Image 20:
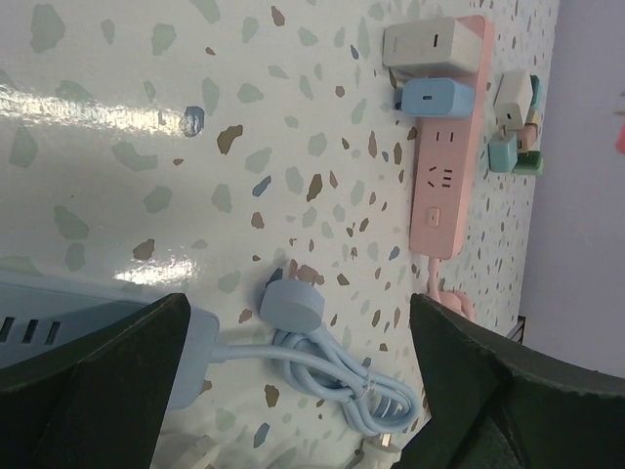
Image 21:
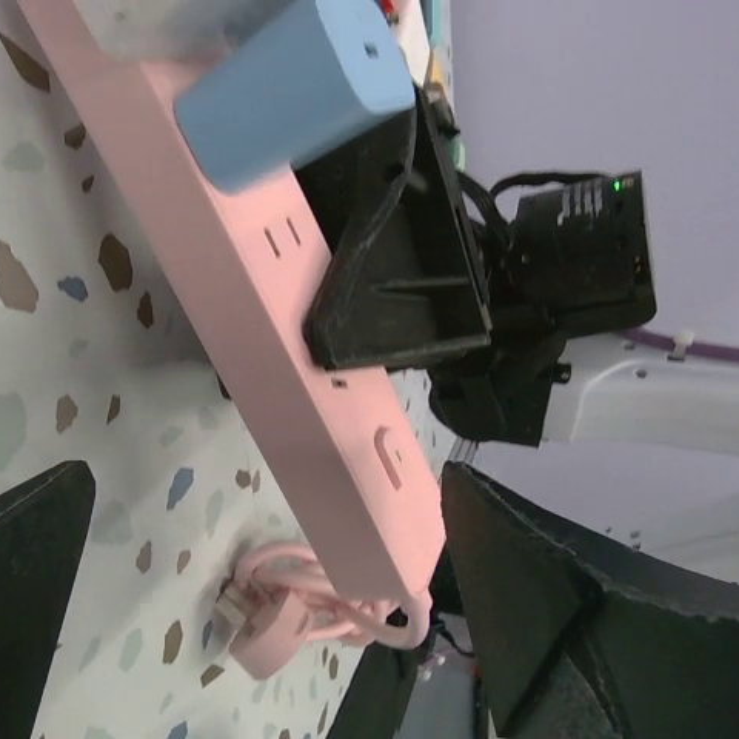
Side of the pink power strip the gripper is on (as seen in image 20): left
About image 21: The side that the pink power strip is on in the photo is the left.
